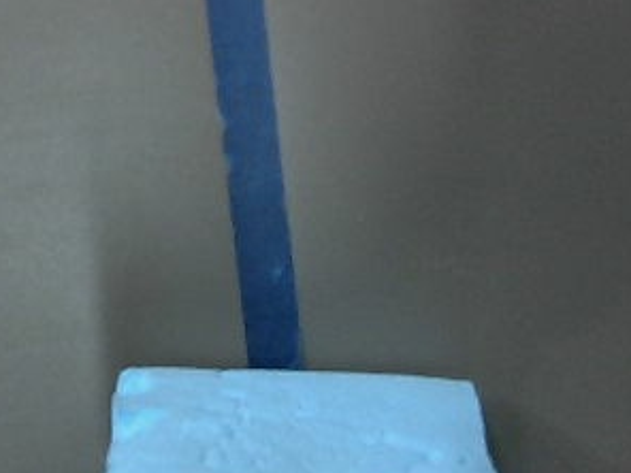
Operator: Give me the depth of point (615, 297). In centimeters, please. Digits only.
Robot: 18.2
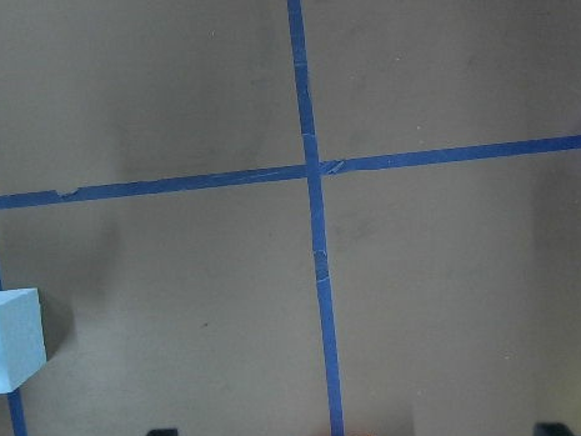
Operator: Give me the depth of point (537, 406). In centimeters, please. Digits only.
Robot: 45.0
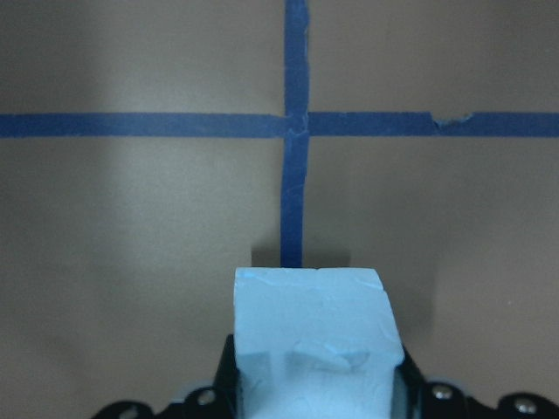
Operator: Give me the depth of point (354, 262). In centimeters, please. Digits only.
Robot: 18.7
